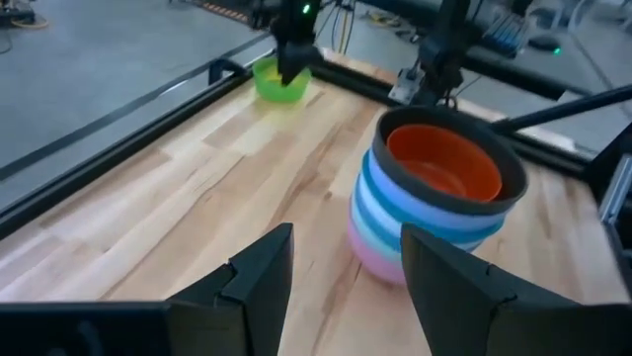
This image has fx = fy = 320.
[request] quick check: the smaller red bowl at (439, 156) to the left of gripper?
[reply] nope
[request] Is it more than 20 centimetres in a straight line from the gripper's fingertips to the black bowl at (461, 124)?
[reply] yep
[request] Would the gripper's fingertips stop short of the smaller red bowl at (439, 156) on a forward move of 50 centimetres?
[reply] nope
